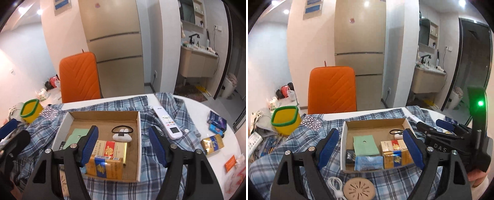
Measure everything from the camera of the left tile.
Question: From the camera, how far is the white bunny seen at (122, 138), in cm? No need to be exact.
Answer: About 22 cm.

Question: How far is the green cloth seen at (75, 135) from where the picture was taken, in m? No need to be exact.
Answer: About 0.25 m.

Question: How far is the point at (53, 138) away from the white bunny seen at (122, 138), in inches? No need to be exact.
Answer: About 10 in.

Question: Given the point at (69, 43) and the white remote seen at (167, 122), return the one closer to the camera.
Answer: The white remote seen at (167, 122).

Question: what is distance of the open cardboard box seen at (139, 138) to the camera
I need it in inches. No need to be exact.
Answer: About 8 in.

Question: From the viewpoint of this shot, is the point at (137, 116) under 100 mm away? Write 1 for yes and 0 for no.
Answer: 0

